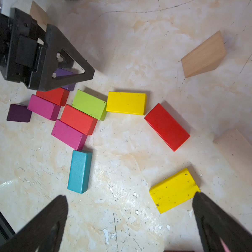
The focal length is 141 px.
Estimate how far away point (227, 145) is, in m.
0.177
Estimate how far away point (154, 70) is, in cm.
22.4
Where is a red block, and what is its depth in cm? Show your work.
Pixel: (167, 126)
Opposite edges: (150, 111), (182, 143)
Size in pixels = sqrt((182 - 150)**2 + (143 - 111)**2) = 45 px
Actual size ~ 6.1 cm
Depth = focal length * actual size / size in pixels = 141 * 6.1 / 45 = 19.1 cm
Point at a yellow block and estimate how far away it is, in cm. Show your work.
Pixel: (173, 189)
Opposite edges: (154, 202), (194, 179)
Size in pixels = sqrt((194 - 154)**2 + (202 - 179)**2) = 46 px
Actual size ~ 6.1 cm
Depth = focal length * actual size / size in pixels = 141 * 6.1 / 46 = 18.7 cm
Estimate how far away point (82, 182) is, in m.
0.228
